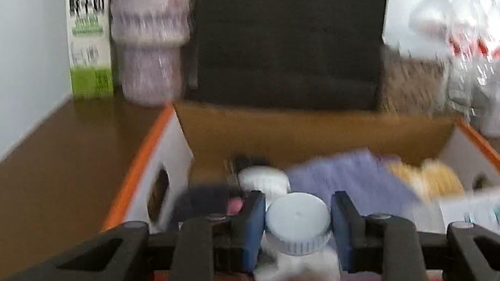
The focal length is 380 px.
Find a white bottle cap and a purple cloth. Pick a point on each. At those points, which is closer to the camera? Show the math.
White bottle cap: pixel (298, 219), depth ~ 12.7 cm
Purple cloth: pixel (360, 174), depth ~ 31.8 cm
Comparison: 12.7 < 31.8
Answer: white bottle cap
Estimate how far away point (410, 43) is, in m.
0.537
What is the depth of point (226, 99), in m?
0.545
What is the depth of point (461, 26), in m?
0.586
